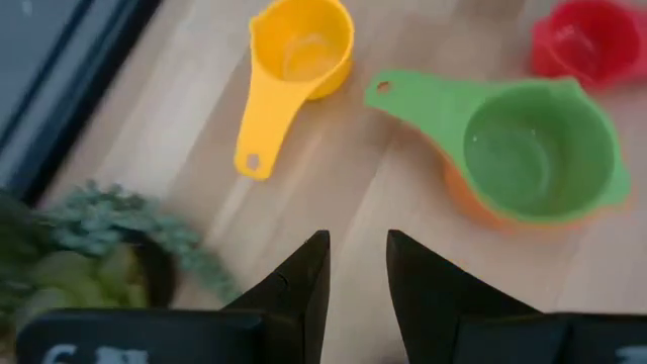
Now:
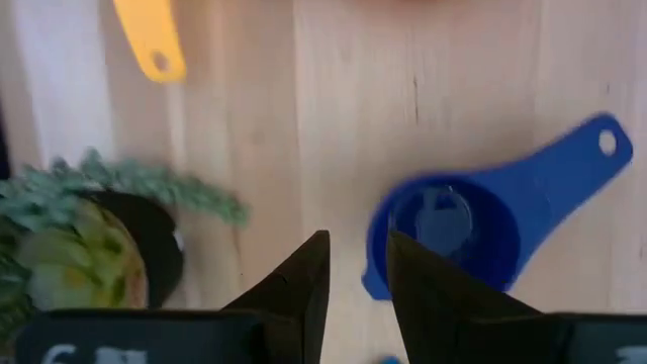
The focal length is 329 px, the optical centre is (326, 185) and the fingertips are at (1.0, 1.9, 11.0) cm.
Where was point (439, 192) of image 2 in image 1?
out of view
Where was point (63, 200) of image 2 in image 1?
[108, 233]
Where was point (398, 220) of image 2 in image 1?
out of view
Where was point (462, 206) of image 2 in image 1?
out of view
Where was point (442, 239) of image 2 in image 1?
out of view
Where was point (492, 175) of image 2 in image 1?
out of view
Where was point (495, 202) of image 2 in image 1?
out of view
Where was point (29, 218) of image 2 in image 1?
[71, 238]
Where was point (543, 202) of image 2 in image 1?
out of view
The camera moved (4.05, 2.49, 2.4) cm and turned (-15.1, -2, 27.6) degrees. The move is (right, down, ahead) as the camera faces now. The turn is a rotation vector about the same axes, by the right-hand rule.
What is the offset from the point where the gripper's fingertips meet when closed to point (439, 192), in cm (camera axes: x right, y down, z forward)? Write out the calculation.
Match in image 1: out of view, so can't triangulate
Depth by eye ≈ 16.7 cm
Right of the camera = (x − centre x) × depth ÷ focal length = (439 − 326) × 16.7 ÷ 329 = 5.7 cm
Down from the camera = (y − centre y) × depth ÷ focal length = (192 − 185) × 16.7 ÷ 329 = 0.4 cm
From the fingertips = (right, down, depth) − fingertips = (5.7, 0.4, 16.7) − (1.0, 1.9, 11.0) = (4.7, -1.5, 5.7) cm
Is that point where the fingertips would close? no
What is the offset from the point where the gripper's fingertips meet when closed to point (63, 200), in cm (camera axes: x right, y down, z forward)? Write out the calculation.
Match in image 1: (108, 233)
Lens distortion: small
Without the rotation = (108, 233) rotated by (15.1, 2, -27.6) degrees = (156, 236)
Parallax in x = 156 − 63 = 93 px
Pixels from centre = 156 − 326 = -170 px
Depth = (focal length × move right − pixels from centre × move ahead) ÷ parallax = (329 × 4.05 − (-170) × 2.4) ÷ 93 = (1332.45 − (-408)) ÷ 93 = 1740.45 ÷ 93 = 18.7 cm
Right of the camera ≈ -15.2 cm
Down from the camera ≈ 0.9 cm
From the fingertips = (right, down, depth) − fingertips = (-15.2, 0.9, 18.7) − (1.0, 1.9, 11.0) = (-16.2, -1.0, 7.7) cm
Is that point where the fingertips would close? no
